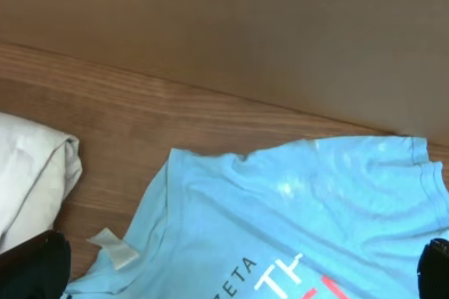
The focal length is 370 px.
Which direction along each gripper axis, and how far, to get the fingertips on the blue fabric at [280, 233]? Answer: It's 3.7 centimeters right, 21.5 centimeters down and 23.8 centimeters forward in the gripper's frame.
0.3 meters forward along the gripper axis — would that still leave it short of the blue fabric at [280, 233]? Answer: no
